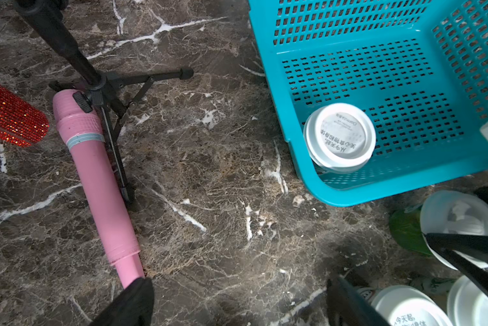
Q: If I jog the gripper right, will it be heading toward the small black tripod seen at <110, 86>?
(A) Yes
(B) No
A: (B)
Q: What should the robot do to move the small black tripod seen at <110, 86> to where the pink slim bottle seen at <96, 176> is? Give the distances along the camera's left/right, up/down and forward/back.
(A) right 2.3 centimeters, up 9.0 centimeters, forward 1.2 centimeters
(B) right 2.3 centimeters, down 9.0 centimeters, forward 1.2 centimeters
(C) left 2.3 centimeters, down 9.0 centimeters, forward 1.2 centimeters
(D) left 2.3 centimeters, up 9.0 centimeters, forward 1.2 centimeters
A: (C)
